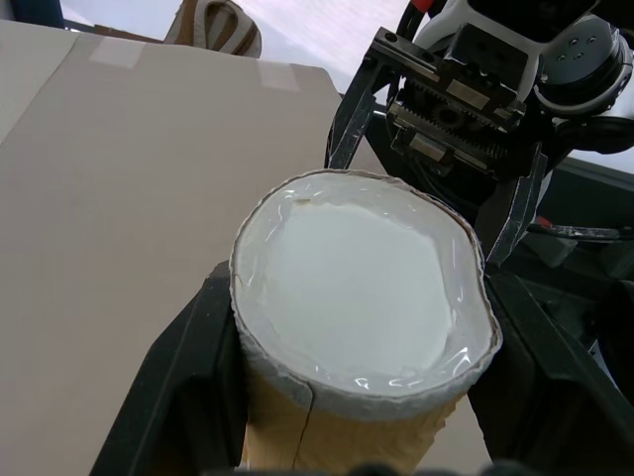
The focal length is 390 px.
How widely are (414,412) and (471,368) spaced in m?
0.011

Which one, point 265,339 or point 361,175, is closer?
point 265,339

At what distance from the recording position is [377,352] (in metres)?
0.065

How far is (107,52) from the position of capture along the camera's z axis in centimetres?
54.7

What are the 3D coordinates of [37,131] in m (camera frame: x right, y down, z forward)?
(-0.261, -0.100, 0.366)

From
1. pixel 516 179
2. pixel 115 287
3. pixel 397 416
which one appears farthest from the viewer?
pixel 115 287

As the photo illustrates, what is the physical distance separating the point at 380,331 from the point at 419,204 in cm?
3.2

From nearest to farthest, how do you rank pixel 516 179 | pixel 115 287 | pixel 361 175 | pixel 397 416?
1. pixel 397 416
2. pixel 361 175
3. pixel 516 179
4. pixel 115 287

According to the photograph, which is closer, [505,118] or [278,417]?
[278,417]

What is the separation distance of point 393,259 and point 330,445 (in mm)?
37

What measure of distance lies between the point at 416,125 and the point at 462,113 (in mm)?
20

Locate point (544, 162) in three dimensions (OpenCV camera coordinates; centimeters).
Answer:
(9.4, -3.1, 16.0)

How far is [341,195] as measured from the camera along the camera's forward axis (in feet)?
0.287

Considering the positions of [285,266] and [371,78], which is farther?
[371,78]

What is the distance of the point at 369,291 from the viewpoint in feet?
0.242

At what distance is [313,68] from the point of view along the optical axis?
69.0 cm

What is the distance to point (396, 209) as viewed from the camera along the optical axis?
8.6cm

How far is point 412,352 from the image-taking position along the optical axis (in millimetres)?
65

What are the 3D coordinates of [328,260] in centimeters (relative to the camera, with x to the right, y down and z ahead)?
(0.2, 0.4, 7.7)

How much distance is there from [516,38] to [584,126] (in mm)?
194

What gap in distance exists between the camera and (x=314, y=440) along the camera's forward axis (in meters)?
0.070

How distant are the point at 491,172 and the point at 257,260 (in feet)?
0.457

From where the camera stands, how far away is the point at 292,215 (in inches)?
3.27
